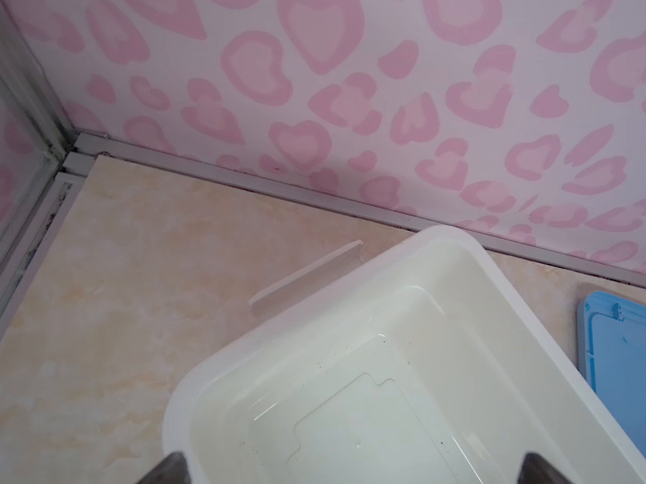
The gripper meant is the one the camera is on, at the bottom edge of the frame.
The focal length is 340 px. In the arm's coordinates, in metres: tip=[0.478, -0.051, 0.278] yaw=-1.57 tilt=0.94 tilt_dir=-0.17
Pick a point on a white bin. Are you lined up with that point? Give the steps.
White bin: pixel (355, 428)
Spot straight below the gripper: (281, 462)
Error right in the image ≈ 0.071 m
Error up in the image ≈ 0.028 m
Image right, in the arm's axes = (cos(yaw), sin(yaw)) = (cos(-1.57), sin(-1.57)) = (0.001, -1.000)
Image up, in the arm's axes = (-sin(yaw), cos(yaw)) = (1.000, 0.001)
Move = error right · image right + error up · image up = 0.071 · (0.001, -1.000) + 0.028 · (1.000, 0.001) = (0.028, -0.071) m
Target = tip + move = (0.478, -0.051) + (0.028, -0.071) = (0.506, -0.122) m
Distance to move = √(0.028² + (-0.071)²) = 0.076 m
Lined up (within 0.02 m)? 0.076 ≥ 0.02, so no
